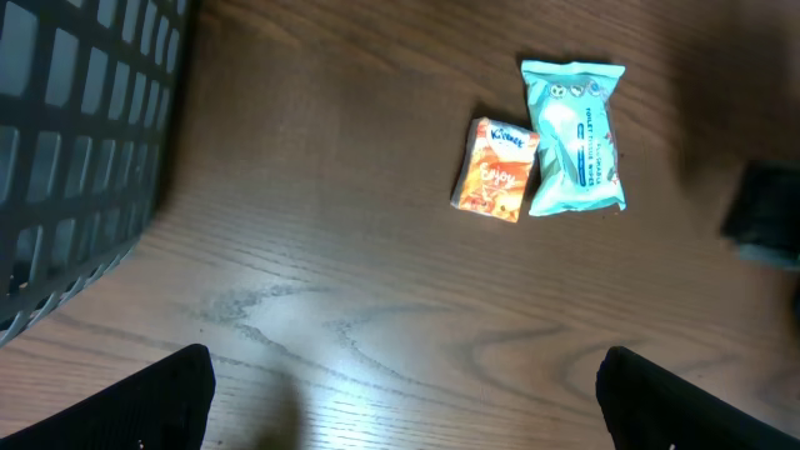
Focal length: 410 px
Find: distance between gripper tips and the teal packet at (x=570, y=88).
approximately 28.7 centimeters

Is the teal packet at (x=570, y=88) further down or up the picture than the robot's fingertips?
up

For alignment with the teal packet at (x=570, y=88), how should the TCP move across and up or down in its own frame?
right by 12.8 centimeters; up by 3.1 centimeters

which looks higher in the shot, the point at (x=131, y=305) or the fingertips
the point at (x=131, y=305)

